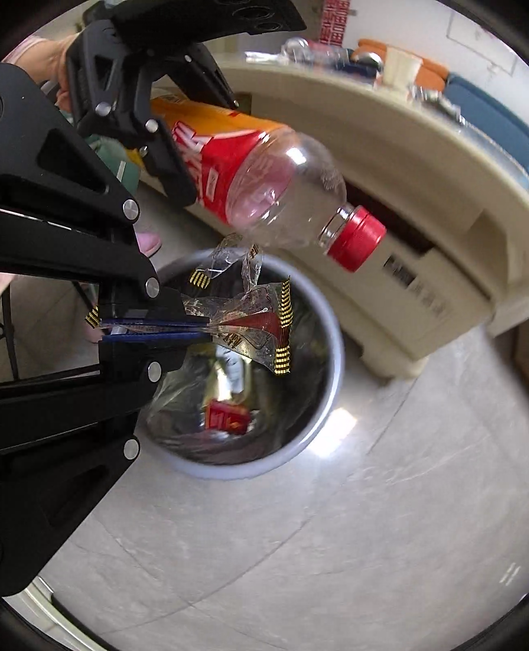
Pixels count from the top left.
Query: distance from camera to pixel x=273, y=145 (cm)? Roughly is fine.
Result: 9 cm, roughly.
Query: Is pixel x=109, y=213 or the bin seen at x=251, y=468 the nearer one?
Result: Pixel x=109, y=213, I think.
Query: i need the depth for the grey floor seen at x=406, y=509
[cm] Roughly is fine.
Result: Around 37 cm.
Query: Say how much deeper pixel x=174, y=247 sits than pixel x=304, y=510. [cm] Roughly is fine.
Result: Pixel x=174, y=247 sits 23 cm further back.
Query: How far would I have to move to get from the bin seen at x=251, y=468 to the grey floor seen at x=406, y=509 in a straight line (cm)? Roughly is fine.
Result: Looks like 46 cm.
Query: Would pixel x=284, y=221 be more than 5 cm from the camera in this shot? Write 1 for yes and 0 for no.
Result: 1
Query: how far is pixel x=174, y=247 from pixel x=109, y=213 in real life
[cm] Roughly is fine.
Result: That's roughly 60 cm.
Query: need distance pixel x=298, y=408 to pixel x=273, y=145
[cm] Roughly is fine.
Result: Straight line: 24 cm.
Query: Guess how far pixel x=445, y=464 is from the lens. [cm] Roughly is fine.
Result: Maybe 40 cm.
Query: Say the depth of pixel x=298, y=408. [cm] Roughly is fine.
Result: I'd say 26 cm.
